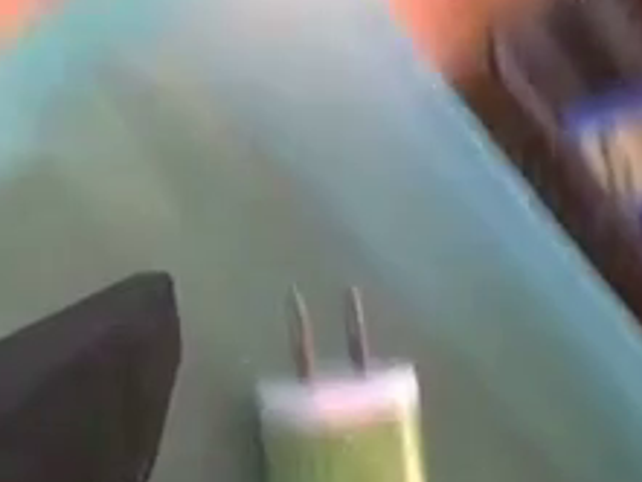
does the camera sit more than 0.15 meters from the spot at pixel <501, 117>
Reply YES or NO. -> YES
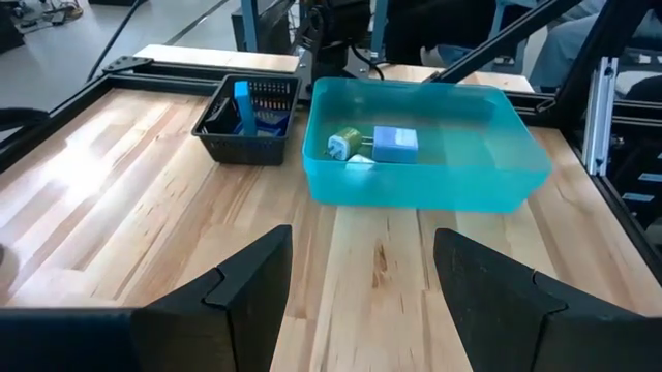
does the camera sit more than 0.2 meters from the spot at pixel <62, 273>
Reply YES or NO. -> YES
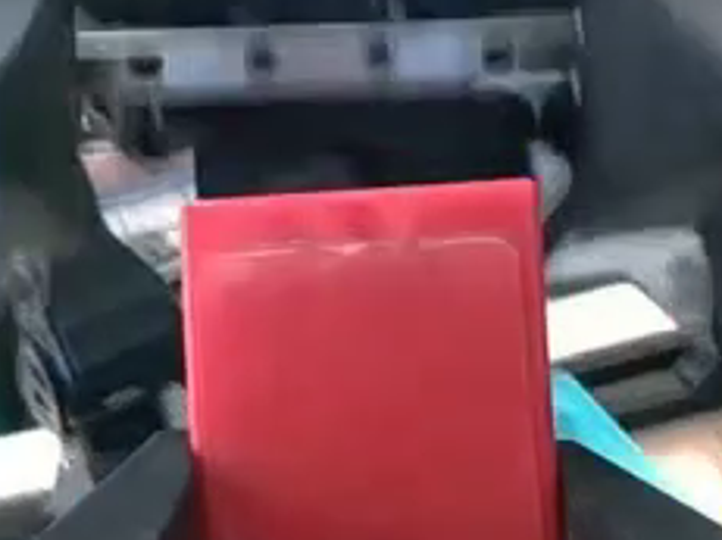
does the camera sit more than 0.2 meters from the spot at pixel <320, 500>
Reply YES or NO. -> NO
